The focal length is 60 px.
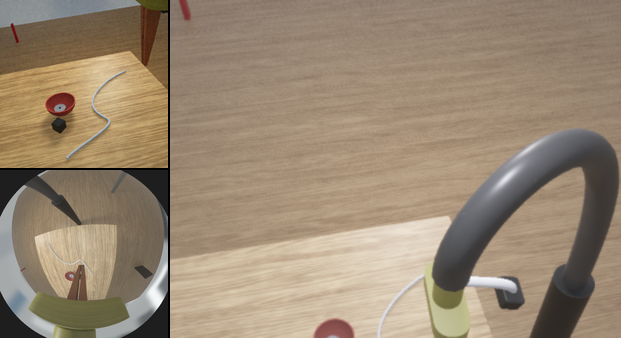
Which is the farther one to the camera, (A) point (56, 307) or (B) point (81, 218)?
(B) point (81, 218)

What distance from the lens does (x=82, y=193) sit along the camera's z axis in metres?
0.811

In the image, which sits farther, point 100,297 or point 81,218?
point 81,218

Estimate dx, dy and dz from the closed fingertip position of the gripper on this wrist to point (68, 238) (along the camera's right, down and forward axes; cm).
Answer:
(-8.5, -12.2, 15.3)

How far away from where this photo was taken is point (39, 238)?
1.080 feet

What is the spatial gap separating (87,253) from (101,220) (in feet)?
3.409

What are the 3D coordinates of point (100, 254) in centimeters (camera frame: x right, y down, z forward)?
(10.0, 0.3, 33.3)

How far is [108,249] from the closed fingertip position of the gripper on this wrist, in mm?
225

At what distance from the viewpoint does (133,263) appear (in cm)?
126.8

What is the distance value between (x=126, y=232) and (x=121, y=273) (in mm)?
1172

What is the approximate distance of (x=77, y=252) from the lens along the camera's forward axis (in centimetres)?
34.2

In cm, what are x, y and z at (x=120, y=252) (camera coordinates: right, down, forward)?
(91.3, -2.6, 121.4)

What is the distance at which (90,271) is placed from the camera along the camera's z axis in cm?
37.0

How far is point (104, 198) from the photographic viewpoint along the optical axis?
82.1 cm

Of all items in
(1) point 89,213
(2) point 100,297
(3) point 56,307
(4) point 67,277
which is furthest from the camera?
(1) point 89,213

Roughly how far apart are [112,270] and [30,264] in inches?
112.24

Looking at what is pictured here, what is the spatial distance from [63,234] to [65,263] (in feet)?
0.631

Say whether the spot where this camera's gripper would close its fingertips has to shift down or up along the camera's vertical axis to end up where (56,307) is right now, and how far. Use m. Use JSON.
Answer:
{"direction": "down", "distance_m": 0.017}

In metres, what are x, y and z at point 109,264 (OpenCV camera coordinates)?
(0.170, 0.073, 0.351)

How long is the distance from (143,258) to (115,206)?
1.788 metres

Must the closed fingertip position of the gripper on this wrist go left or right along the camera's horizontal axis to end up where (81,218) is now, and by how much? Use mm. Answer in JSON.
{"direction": "left", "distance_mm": 47}

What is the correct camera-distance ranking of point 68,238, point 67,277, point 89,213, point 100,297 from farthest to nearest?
point 89,213, point 100,297, point 67,277, point 68,238

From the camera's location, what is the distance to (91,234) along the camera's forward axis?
30.0cm

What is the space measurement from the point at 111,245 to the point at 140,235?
1649 mm

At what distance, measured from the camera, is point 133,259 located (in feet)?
4.024

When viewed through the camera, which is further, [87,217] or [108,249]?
[87,217]

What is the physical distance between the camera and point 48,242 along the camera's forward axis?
1.094ft
